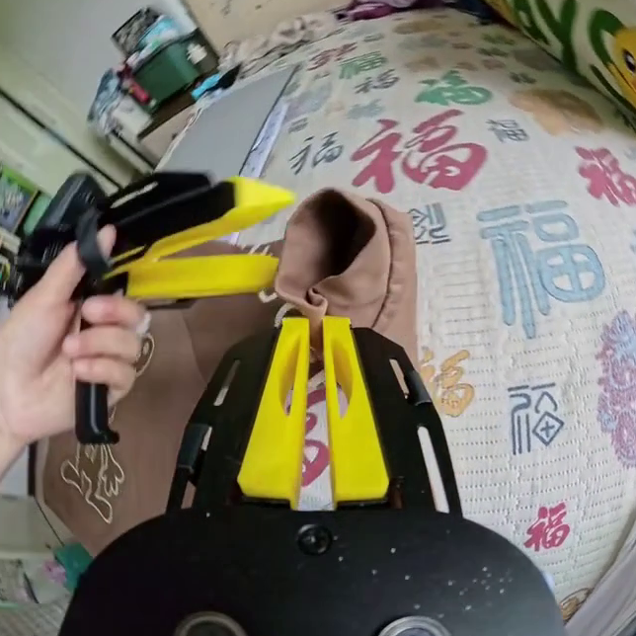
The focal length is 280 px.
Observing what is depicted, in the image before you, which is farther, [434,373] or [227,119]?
[227,119]

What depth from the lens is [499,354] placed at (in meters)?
0.213

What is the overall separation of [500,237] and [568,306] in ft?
0.325

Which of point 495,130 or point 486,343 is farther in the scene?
point 495,130

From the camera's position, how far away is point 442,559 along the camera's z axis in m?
0.038

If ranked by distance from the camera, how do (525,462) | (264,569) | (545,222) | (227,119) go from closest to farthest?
1. (264,569)
2. (525,462)
3. (545,222)
4. (227,119)

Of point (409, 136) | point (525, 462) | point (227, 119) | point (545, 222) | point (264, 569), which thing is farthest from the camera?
point (227, 119)

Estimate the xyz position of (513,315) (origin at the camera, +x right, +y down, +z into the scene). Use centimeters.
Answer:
(17.9, -0.4, 21.8)

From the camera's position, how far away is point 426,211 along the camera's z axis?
29.4 cm

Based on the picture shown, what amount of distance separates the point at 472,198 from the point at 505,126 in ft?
0.581

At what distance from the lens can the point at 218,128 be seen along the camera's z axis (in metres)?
0.681

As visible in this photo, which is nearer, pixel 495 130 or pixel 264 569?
pixel 264 569

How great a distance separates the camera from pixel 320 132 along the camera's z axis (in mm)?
452

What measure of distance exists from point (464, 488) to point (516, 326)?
0.148 metres

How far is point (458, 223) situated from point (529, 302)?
0.115 metres

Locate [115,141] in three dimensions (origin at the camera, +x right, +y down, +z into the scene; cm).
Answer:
(-129.5, -113.6, 128.0)

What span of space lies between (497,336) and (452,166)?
228 millimetres

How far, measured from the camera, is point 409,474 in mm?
59

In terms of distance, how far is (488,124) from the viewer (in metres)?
0.309

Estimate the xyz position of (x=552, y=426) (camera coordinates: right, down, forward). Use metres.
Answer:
(0.196, 0.088, 0.170)

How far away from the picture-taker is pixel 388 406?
7.7 cm

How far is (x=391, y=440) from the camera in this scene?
0.068 meters

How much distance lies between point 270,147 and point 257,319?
39.0 centimetres
